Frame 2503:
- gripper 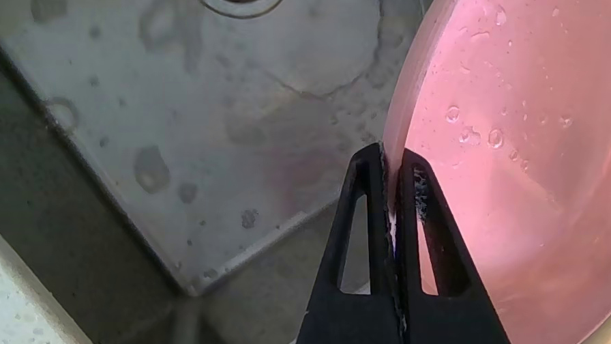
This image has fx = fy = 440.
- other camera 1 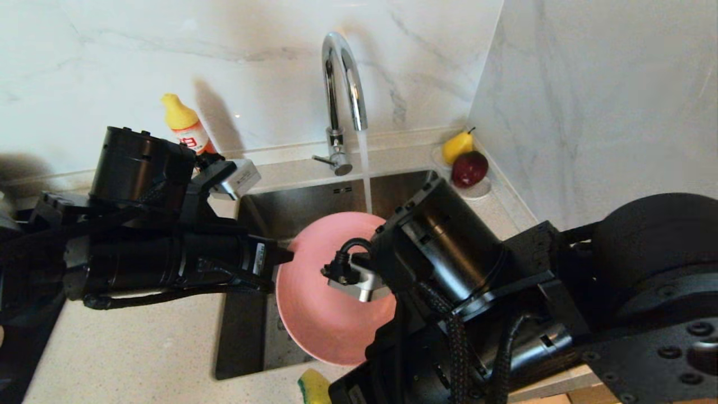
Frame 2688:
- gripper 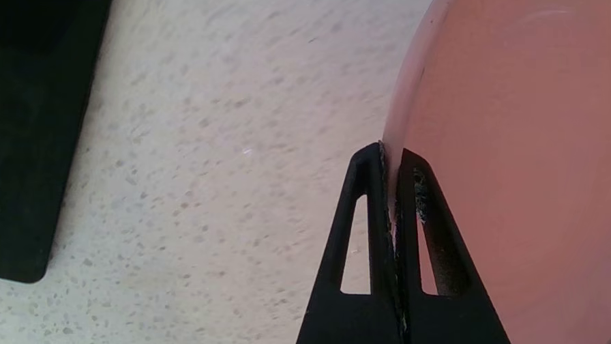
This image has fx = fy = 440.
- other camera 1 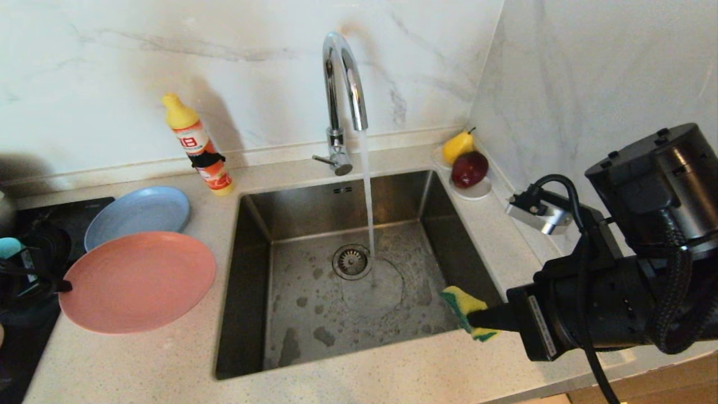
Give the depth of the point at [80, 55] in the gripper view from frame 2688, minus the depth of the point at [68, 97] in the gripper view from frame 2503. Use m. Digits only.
-0.235
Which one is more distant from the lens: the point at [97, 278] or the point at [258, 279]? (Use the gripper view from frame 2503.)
point at [258, 279]
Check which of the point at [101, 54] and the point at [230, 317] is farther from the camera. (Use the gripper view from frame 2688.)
point at [230, 317]
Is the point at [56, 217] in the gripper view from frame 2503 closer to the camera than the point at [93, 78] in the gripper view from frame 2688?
Nope
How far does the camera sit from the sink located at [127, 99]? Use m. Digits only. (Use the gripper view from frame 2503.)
0.460
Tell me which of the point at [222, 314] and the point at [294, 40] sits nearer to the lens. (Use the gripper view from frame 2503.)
point at [222, 314]
